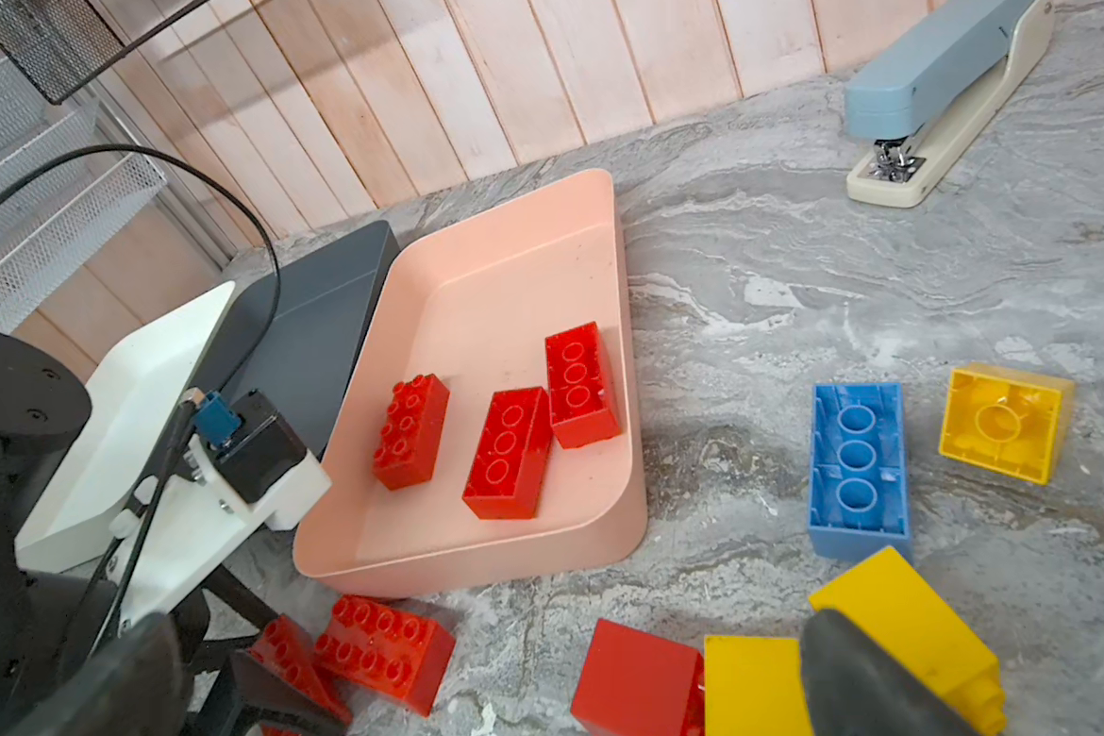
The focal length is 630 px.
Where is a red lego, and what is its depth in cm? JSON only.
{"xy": [641, 694], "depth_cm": 21.2}
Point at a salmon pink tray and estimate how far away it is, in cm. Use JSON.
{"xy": [522, 270], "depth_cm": 48.3}
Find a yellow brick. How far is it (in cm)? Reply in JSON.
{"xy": [880, 593], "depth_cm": 19.8}
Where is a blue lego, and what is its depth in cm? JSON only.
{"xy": [861, 463], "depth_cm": 24.8}
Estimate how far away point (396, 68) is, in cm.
64.8
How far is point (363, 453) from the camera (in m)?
0.394
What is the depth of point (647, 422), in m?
0.328
